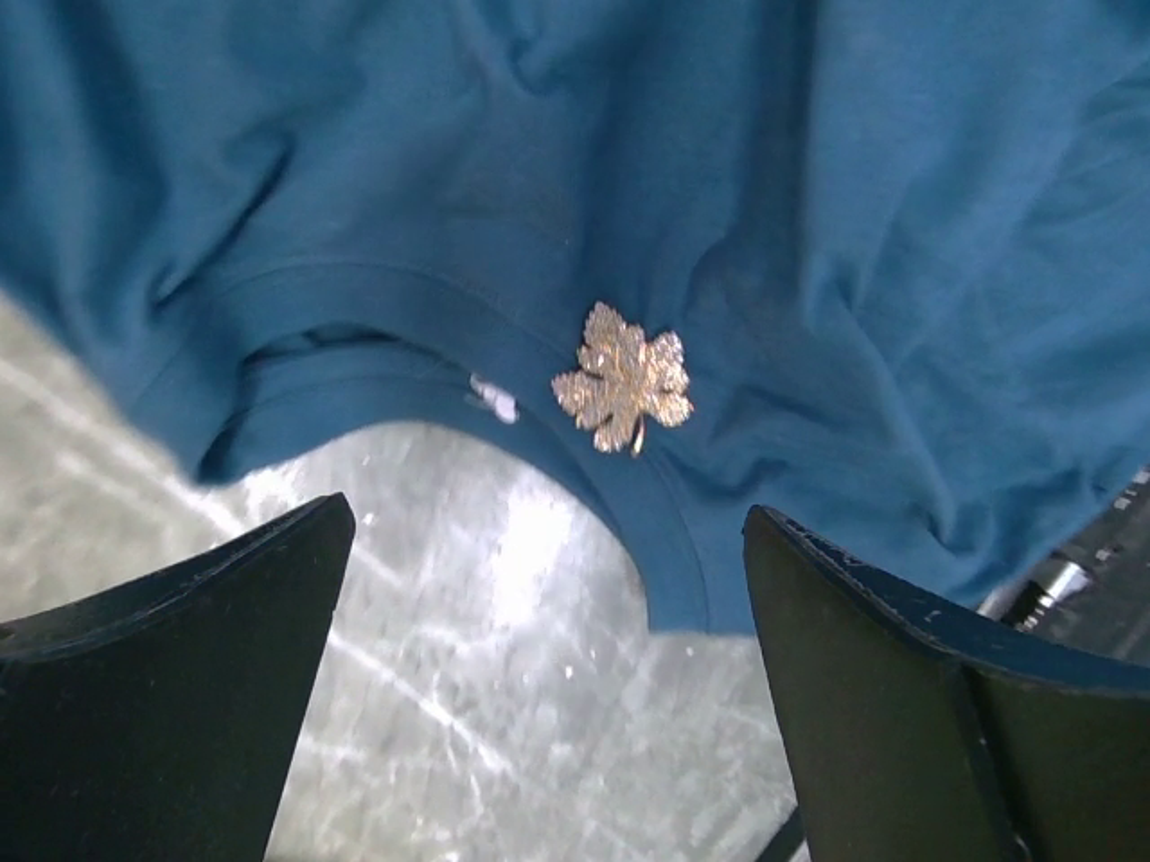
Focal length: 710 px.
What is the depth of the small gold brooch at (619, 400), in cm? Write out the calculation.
Physical span ≈ 3.7 cm
Opposite edges: (595, 446), (654, 337)
Apparent span = √((654 − 595)² + (446 − 337)²) = 124 px
Depth = focal length × physical span ÷ apparent span = 710 × 3.7 ÷ 124 = 21.2 cm
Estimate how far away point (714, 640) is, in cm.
25.4
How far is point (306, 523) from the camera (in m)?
0.126
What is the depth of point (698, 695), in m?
0.261
